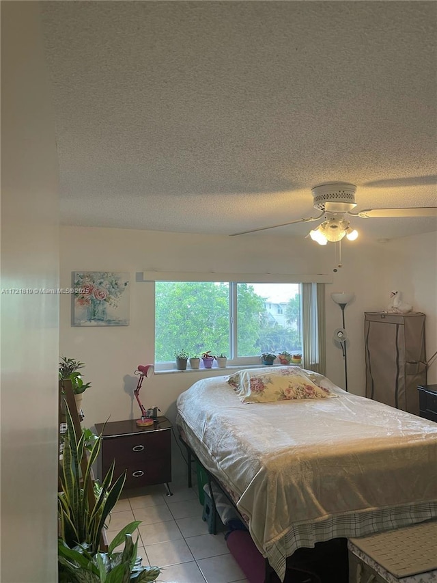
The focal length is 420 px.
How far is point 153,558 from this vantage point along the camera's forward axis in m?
2.68

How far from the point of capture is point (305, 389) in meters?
3.57

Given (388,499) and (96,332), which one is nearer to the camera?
(388,499)

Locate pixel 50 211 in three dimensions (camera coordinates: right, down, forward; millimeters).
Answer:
(-375, -179, 935)

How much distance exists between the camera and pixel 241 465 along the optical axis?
7.70 feet

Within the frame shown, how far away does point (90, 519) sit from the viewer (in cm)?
172

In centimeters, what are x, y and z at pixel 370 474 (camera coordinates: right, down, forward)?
(81, 98, 223)

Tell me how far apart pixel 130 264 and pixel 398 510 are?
2735 mm

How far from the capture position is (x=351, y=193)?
7.61 feet

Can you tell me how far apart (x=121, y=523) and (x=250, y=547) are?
1.11 m

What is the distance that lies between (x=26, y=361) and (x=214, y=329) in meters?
3.60

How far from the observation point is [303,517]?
208 cm

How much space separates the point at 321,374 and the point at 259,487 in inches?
92.7

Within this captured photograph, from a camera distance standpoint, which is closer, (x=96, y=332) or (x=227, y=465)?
(x=227, y=465)

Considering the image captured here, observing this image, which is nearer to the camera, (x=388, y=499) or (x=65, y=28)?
(x=65, y=28)

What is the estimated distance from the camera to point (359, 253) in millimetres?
4562

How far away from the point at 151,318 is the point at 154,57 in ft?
9.62

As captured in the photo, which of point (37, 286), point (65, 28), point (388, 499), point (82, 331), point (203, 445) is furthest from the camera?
point (82, 331)

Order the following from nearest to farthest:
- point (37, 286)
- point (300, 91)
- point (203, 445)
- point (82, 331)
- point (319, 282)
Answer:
point (37, 286) → point (300, 91) → point (203, 445) → point (82, 331) → point (319, 282)

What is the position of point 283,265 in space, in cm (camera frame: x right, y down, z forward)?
(67, -27, 431)

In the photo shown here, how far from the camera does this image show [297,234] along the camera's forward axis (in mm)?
4199

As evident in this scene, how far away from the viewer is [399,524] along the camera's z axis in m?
2.26

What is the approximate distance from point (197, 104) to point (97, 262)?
2.56 metres
